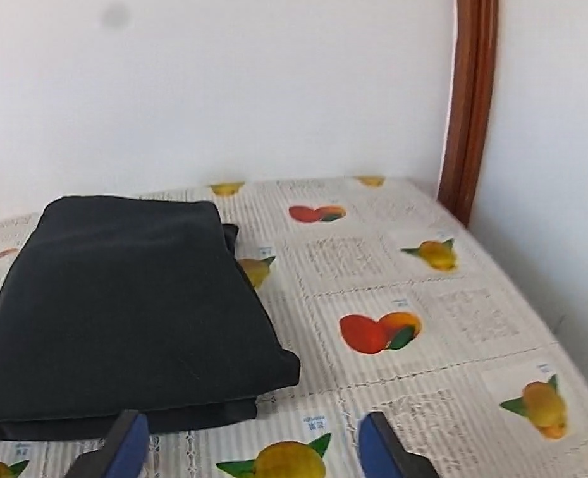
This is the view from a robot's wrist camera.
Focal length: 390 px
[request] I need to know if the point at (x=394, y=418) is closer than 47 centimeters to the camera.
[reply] Yes
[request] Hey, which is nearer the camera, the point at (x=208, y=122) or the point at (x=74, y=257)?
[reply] The point at (x=74, y=257)
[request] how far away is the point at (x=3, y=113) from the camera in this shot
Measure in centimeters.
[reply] Approx. 48.0 centimeters
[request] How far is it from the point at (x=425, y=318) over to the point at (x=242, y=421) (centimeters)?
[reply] Approx. 21.8 centimeters
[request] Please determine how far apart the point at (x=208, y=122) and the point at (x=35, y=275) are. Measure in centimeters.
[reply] Approx. 36.3 centimeters
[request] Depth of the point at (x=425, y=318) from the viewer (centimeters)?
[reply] Approx. 38.3 centimeters
